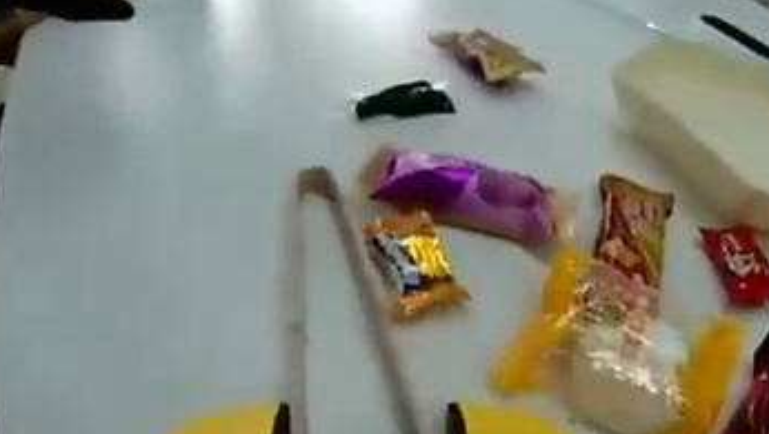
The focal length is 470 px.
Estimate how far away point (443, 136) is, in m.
0.230
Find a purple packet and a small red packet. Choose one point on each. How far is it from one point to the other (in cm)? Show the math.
Purple packet: at (463, 192), depth ≈ 17.3 cm
Small red packet: at (734, 252), depth ≈ 14.9 cm
Gap across the image ≈ 11.6 cm
Depth gap = 17.3 - 14.9 = 2.4 cm
Straight-line distance = √(gap across the image² + depth gap²) = √(11.6² + 2.4²) = 11.8 cm
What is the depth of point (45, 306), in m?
0.145
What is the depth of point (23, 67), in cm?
35.0
